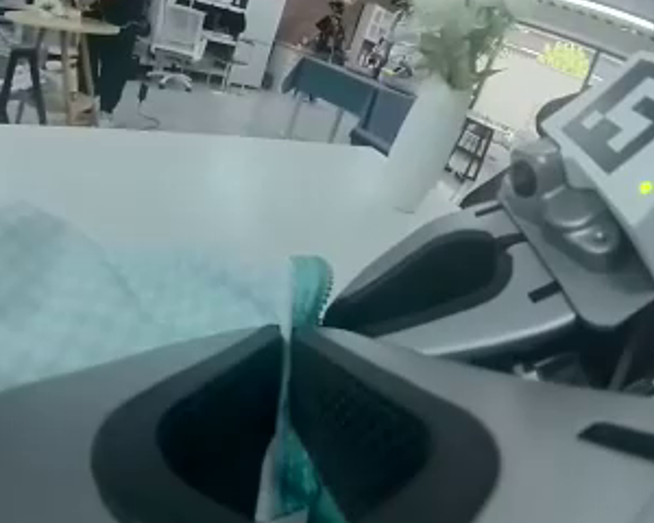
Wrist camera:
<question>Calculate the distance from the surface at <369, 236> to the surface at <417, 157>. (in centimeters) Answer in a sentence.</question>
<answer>The distance is about 13.0 cm.</answer>
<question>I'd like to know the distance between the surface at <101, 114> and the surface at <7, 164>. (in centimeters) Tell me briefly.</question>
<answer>approx 202.4 cm</answer>
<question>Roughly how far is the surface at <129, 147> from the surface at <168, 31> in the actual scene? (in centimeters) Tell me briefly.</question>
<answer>Around 336.2 cm, point to point.</answer>
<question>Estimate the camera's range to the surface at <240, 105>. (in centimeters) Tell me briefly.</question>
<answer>322.6 cm or so.</answer>
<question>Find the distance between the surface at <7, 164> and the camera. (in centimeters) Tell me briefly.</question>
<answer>Approximately 21.3 cm.</answer>
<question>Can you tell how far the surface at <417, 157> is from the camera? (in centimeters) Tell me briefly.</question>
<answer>Looks like 40.4 cm.</answer>
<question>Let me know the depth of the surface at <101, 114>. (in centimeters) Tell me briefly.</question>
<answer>Around 166.1 cm.</answer>
